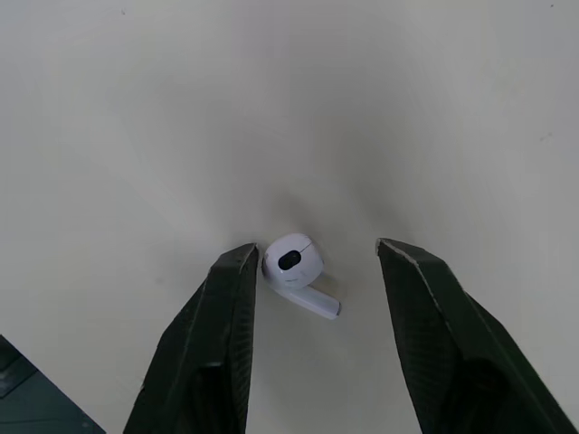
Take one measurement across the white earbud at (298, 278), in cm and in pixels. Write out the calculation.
Physical span ≈ 2.4 cm
Opposite edges: (279, 239), (316, 313)
Apparent span = √((316 - 279)² + (313 - 239)²) = 83 px
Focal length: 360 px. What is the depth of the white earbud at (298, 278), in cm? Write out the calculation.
Distance from the camera = focal length × physical span / apparent span = 360 × 2.4 / 83 = 10.4 cm
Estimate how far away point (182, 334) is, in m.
0.07
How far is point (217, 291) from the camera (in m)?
0.07
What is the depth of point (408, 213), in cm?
10.6
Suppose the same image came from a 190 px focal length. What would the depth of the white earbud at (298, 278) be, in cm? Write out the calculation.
Distance from the camera = focal length × physical span / apparent span = 190 × 2.4 / 83 = 5.5 cm
